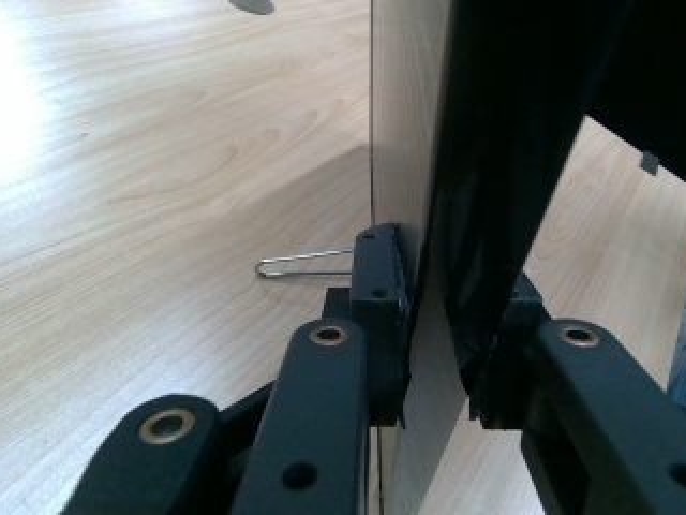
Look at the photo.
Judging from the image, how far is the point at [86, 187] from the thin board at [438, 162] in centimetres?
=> 29.1 centimeters
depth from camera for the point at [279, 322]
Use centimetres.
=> 27.1 centimeters
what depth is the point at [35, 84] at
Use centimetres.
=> 33.3 centimeters
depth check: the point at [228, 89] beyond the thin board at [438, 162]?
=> yep
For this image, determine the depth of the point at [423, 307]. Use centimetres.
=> 7.2 centimeters
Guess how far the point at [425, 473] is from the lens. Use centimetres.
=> 10.8 centimeters
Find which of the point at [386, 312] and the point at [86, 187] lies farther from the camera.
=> the point at [86, 187]
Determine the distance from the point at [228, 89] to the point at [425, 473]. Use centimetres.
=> 35.8 centimeters
